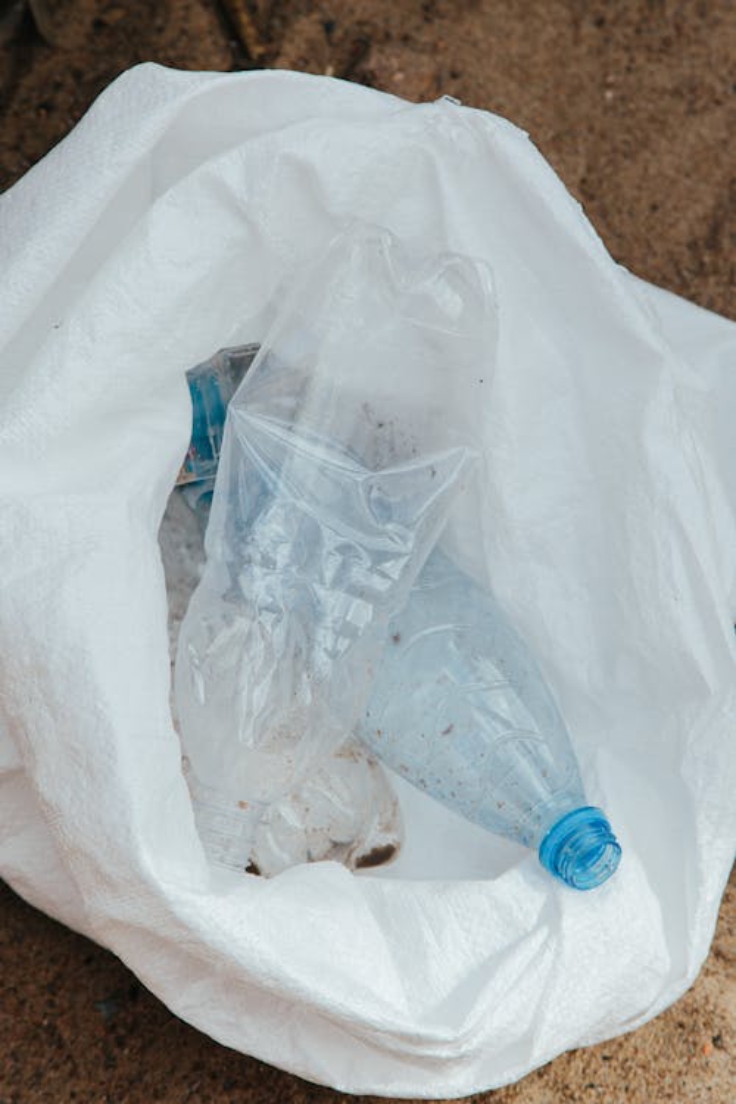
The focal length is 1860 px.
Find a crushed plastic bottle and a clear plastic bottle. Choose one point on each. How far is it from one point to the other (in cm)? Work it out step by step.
Crushed plastic bottle: at (321, 527), depth ≈ 87.8 cm
Clear plastic bottle: at (483, 727), depth ≈ 89.1 cm
Offset across the image ≈ 12.3 cm
Depth offset = 89.1 - 87.8 = 1.3 cm
Straight-line distance = √(offset across the image² + depth offset²) = √(12.3² + 1.3²) = 12.4 cm
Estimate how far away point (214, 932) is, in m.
0.77
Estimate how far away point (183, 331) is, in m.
0.82
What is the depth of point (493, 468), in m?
0.87
